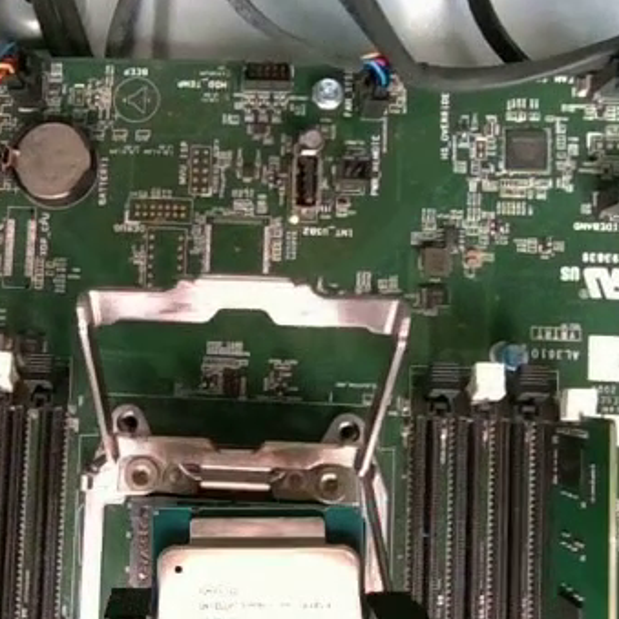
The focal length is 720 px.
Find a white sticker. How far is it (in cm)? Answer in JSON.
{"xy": [614, 356], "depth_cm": 18.1}
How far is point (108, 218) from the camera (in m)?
0.190
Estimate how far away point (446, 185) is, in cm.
18.6
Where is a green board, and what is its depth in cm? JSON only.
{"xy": [475, 207], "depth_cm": 18.6}
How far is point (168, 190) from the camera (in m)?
0.190
